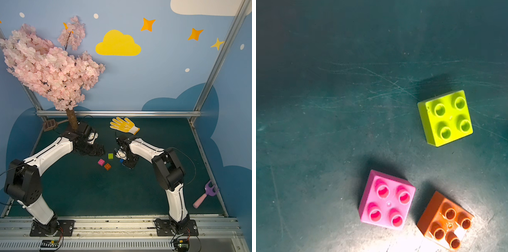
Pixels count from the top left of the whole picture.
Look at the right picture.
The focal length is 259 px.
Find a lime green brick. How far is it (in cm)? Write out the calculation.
Location: (445, 118)
Edges: (423, 125), (469, 113)
Apparent size = √((469 − 423)² + (125 − 113)²) = 48 px
True size ≈ 3.5 cm
Depth = focal length × true size ÷ apparent size = 259 × 3.5 ÷ 48 = 18.9 cm
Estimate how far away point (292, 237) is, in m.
0.181
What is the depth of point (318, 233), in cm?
18.6
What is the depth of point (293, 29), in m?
0.167
